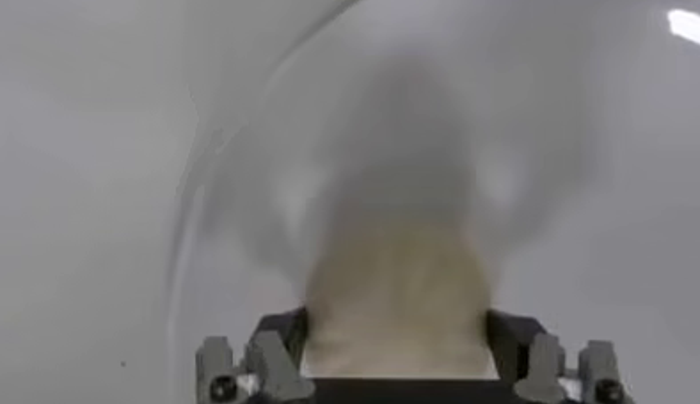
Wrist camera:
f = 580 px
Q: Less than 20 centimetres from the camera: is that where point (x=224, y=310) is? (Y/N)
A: N.
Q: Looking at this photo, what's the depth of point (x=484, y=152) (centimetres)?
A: 25.6
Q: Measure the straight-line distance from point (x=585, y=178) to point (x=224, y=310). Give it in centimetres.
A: 17.0
